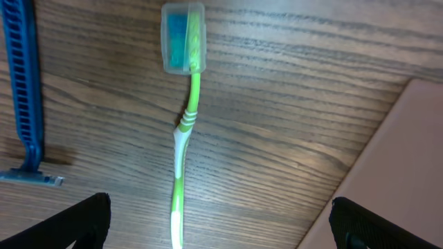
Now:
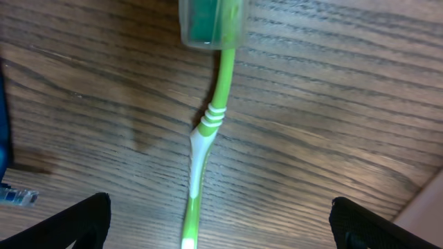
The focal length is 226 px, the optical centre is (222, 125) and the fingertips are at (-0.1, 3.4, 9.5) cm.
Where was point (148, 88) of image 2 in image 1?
[143, 99]
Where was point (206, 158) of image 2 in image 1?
[185, 149]
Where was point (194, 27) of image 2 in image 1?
[171, 60]
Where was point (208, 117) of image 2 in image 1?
[184, 118]
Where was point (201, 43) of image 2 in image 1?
[177, 70]
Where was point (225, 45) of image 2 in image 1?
[193, 71]
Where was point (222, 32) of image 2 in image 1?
[190, 63]
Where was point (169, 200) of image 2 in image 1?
[161, 183]
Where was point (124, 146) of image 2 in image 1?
[125, 142]
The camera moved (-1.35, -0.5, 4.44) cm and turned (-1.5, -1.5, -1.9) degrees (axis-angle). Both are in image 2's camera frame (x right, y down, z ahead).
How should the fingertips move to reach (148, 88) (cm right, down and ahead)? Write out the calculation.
Match in image 1: (143, 99)
Lens distortion: small
Without the rotation = (143, 99) rotated by (1.5, 1.5, 1.9) degrees = (150, 91)
Parallax in y = 91 - 88 = 3 px, too small to triangulate
Depth by eye: about 10.1 cm
Right of the camera = (x - centre x) * depth / focal length = (148 - 222) * 10.1 / 226 = -3.3 cm
Down from the camera = (y - centre y) * depth / focal length = (88 - 125) * 10.1 / 226 = -1.7 cm
Offset = (right, down, depth) - fingertips = (-3.3, -1.7, 10.1) - (-0.1, 3.4, 9.5) = (-3.2, -5.1, 0.6) cm
Between the fingers? no
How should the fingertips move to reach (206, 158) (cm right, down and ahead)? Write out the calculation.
Match in image 1: (185, 149)
Lens distortion: small
Without the rotation = (185, 149) rotated by (1.5, 1.5, 1.9) degrees = (190, 142)
Parallax in x = 190 - 206 = -16 px
Pixels from centre = 190 - 222 = -32 px
Depth = (focal length * move right - pixels from centre * move ahead) / parallax = (226 * (-1.35) - (-32) * 4.44) / (-16) = (-305.1 - (-142.08)) / (-16) = -163.02 / (-16) = 10.2 cm
Right of the camera = (x - centre x) * depth / focal length = (206 - 222) * 10.2 / 226 = -0.7 cm
Down from the camera = (y - centre y) * depth / focal length = (158 - 125) * 10.2 / 226 = 1.5 cm
Offset = (right, down, depth) - fingertips = (-0.7, 1.5, 10.2) - (-0.1, 3.4, 9.5) = (-0.6, -1.9, 0.7) cm
Between the fingers? maybe
